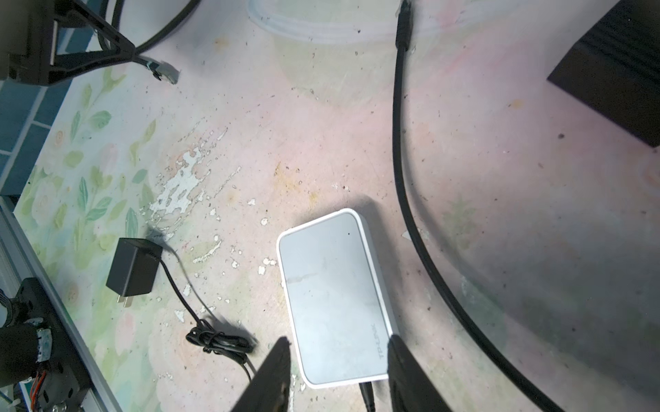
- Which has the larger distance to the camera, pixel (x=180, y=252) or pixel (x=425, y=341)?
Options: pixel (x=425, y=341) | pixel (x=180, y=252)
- pixel (x=180, y=252)
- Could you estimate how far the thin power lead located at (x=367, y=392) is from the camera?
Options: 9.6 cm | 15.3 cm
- 15.3 cm
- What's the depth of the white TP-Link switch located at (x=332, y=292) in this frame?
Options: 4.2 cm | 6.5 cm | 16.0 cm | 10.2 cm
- 16.0 cm
